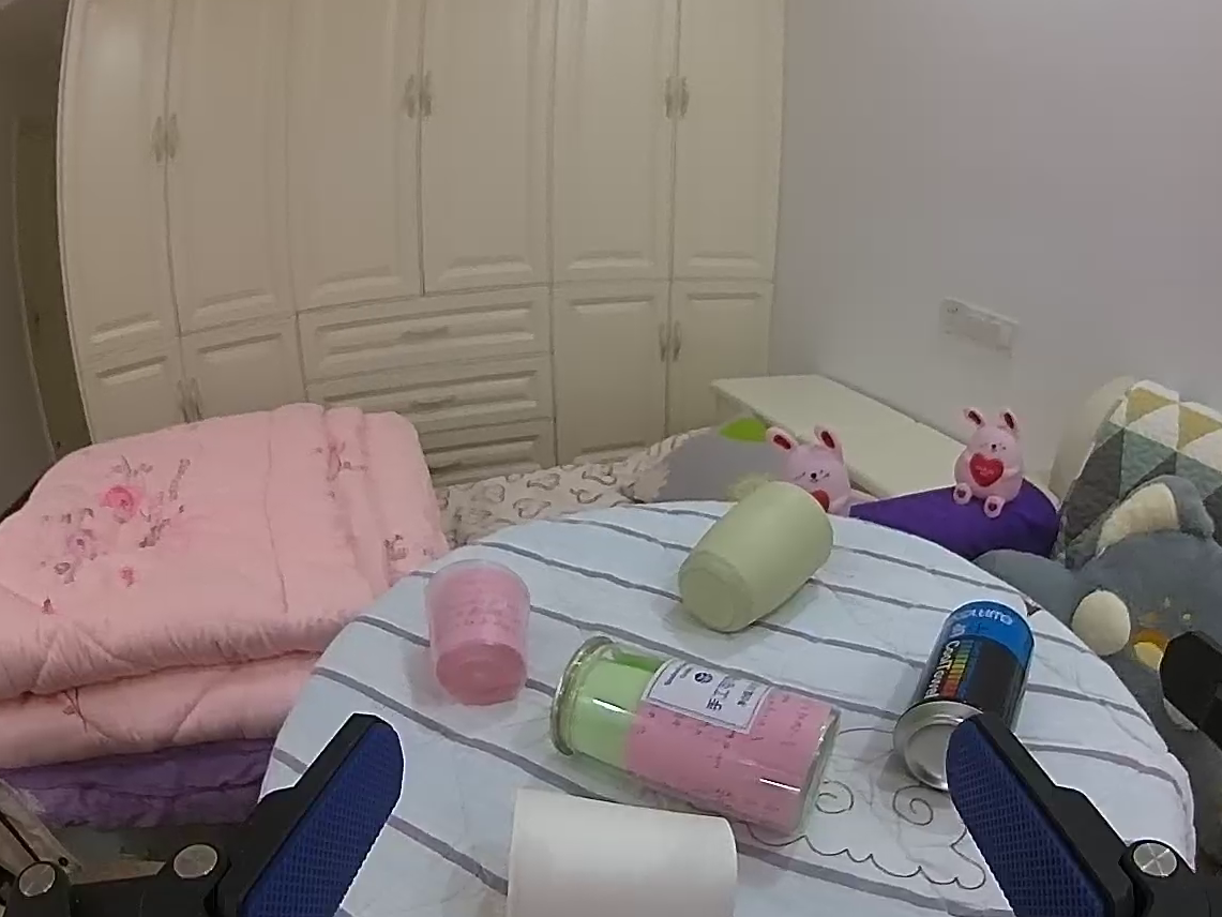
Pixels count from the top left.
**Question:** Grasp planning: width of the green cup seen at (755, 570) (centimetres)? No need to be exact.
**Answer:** roughly 7 cm

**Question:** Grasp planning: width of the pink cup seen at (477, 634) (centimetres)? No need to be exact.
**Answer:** roughly 6 cm

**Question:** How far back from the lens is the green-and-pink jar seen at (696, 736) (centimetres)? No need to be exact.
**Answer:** roughly 29 cm

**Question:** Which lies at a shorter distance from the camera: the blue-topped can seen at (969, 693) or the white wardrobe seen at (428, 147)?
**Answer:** the blue-topped can

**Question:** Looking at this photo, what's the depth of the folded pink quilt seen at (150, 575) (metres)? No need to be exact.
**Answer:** roughly 0.71 m

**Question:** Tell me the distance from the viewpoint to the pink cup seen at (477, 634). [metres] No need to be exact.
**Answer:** roughly 0.36 m

